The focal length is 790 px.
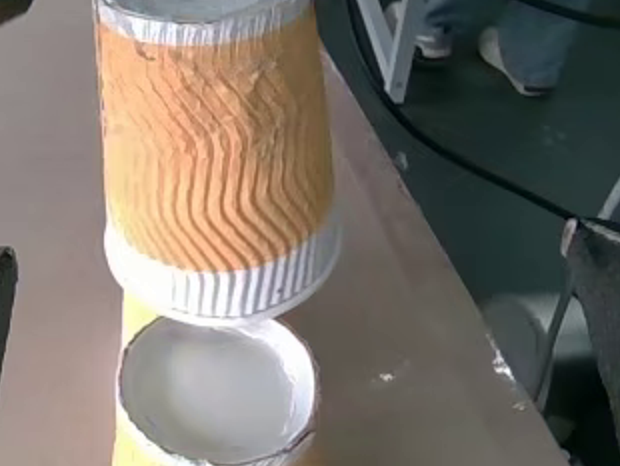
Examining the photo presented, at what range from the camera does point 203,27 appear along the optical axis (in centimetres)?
16.1

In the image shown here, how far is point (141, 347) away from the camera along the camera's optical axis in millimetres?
208

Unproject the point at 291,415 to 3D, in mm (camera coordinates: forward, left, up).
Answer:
(201, 5, -46)

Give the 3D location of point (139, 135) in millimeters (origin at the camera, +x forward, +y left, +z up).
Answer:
(176, 39, 22)

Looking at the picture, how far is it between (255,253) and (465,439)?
0.143m

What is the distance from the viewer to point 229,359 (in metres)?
0.211

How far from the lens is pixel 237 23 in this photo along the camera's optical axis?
164 millimetres

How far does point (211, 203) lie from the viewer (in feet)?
0.595

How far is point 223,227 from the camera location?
0.184m

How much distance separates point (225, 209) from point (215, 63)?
0.115 ft

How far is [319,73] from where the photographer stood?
190 millimetres

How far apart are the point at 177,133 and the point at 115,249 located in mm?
42

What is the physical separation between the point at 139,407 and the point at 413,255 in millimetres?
192

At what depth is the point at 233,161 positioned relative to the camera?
17.8cm

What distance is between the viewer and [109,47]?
172 millimetres

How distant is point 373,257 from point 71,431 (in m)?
0.154

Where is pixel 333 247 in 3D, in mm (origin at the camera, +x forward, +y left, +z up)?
(211, -6, -4)
